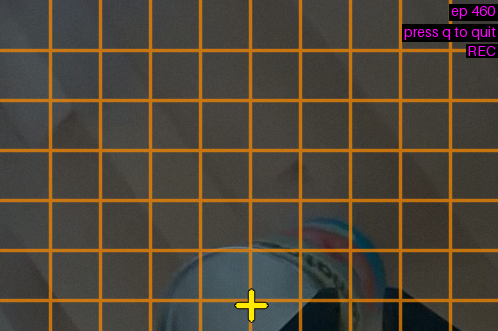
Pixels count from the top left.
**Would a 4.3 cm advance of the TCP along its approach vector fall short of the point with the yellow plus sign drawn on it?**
no

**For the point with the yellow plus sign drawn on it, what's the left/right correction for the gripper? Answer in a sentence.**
I need to move sideways to line up with the point with the yellow plus sign drawn on it, and the move is 3.2 cm left.

